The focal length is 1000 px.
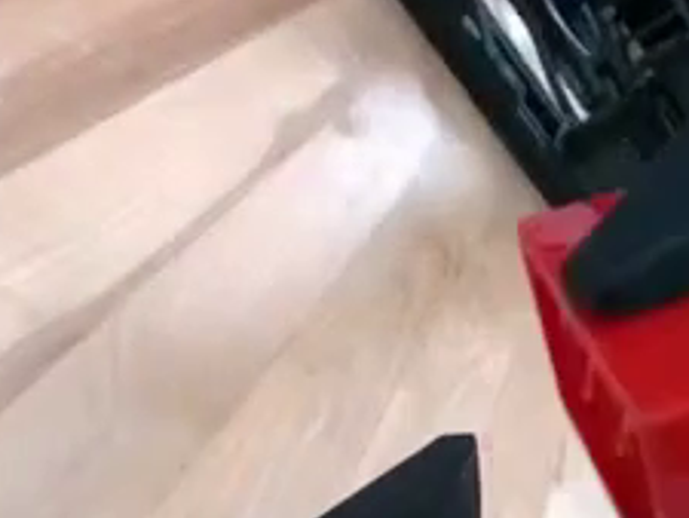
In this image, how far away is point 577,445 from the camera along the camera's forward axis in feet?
1.57

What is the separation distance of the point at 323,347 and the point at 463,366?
0.292 feet

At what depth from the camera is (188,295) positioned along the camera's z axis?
343 mm

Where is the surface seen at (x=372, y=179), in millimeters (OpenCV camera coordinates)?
(15, -36, 467)

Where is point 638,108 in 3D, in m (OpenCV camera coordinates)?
(0.174, -0.090, 0.577)

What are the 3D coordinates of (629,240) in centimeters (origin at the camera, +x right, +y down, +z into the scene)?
(3.2, -0.2, 10.9)

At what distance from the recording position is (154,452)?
298mm

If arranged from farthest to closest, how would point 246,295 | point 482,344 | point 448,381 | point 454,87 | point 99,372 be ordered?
point 454,87, point 482,344, point 448,381, point 246,295, point 99,372

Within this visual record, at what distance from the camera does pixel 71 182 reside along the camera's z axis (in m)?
0.33

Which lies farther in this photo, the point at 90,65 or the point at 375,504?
the point at 90,65

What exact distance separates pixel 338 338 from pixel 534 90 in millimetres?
300

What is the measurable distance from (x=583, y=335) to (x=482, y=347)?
14.11 inches

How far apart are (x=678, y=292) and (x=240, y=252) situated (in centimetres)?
27.7

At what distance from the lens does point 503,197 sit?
56.4 cm

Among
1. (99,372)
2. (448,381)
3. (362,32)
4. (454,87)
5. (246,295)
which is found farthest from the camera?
(454,87)

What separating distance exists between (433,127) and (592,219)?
42.4 cm

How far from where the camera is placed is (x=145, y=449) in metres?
0.30

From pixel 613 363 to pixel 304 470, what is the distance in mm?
247

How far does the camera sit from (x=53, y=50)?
35.9 cm

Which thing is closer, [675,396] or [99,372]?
[675,396]

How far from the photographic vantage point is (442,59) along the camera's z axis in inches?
23.63

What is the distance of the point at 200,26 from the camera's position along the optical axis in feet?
1.41
